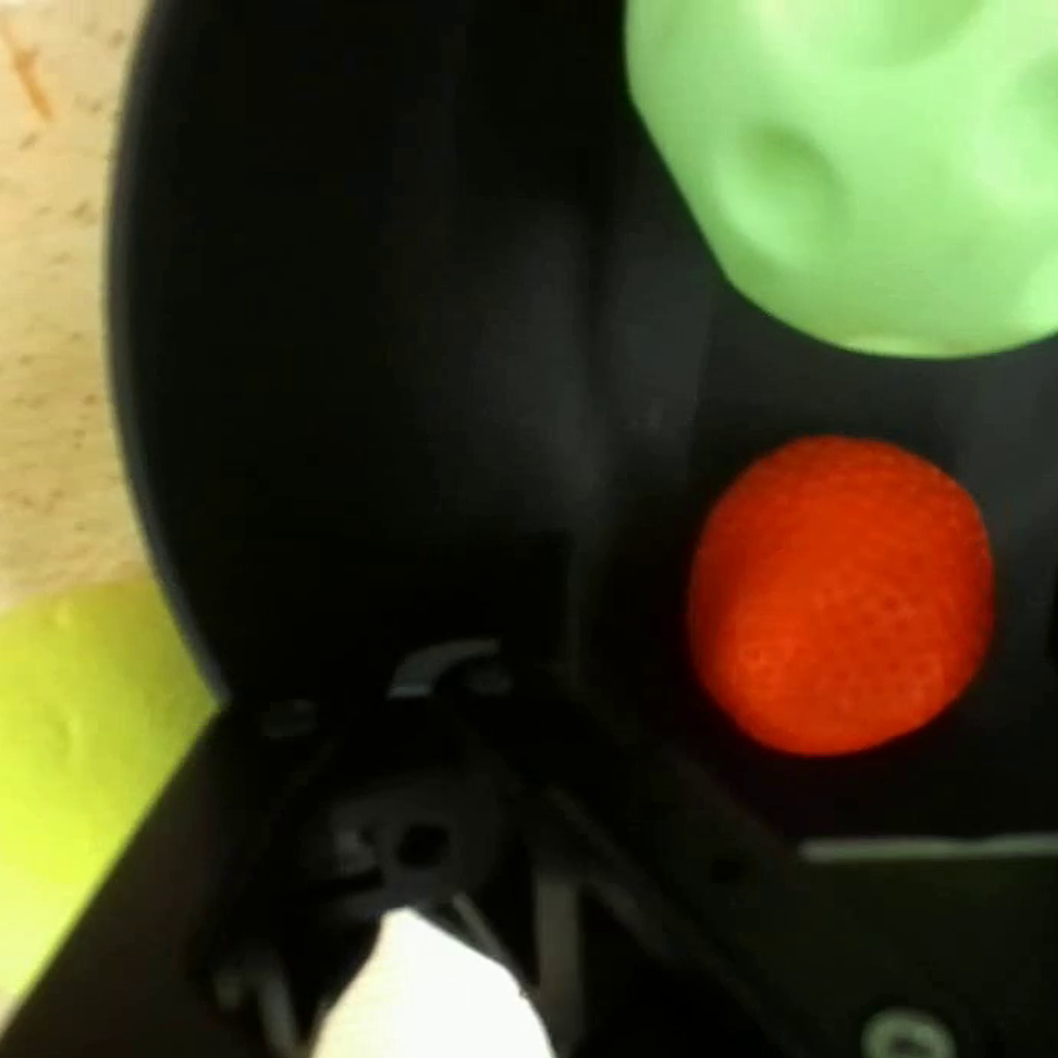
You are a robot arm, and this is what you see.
- what's the real distance the red fruit at <844, 594> to the pale green fruit at <954, 169>
(Unit: m)
= 0.059
- Does the red fruit at <844, 594> fit in 0.027 m of space side to side? True or false?
= False
- I'd like to know which is nearer the camera: the pale green fruit at <954, 169> or the red fruit at <844, 594>.
= pale green fruit
